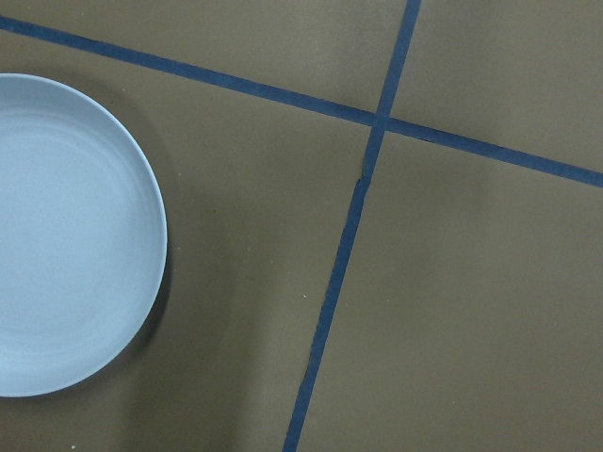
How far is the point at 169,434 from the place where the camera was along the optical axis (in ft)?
1.091

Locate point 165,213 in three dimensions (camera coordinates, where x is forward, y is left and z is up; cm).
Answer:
(32.8, 10.3, 0.9)

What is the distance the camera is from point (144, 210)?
0.317 meters

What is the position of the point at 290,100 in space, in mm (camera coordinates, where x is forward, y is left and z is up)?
(324, 9, 92)

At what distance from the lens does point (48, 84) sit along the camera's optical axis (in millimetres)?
304

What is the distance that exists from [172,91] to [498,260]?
0.273 meters

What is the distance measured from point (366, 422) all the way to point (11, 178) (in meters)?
0.323

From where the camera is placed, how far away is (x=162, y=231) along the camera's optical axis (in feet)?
1.020

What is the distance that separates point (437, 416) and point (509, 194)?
0.175 meters

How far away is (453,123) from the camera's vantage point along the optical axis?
321 millimetres

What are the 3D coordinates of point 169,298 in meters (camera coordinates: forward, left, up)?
(0.330, 0.101, -0.056)

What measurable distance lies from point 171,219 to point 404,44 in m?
0.217

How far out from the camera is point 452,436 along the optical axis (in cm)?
32.8

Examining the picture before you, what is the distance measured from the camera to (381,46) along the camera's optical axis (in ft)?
1.053

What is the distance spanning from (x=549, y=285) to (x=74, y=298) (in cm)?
35.4

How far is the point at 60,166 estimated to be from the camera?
323 millimetres

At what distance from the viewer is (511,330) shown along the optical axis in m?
0.325

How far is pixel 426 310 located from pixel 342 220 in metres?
0.092
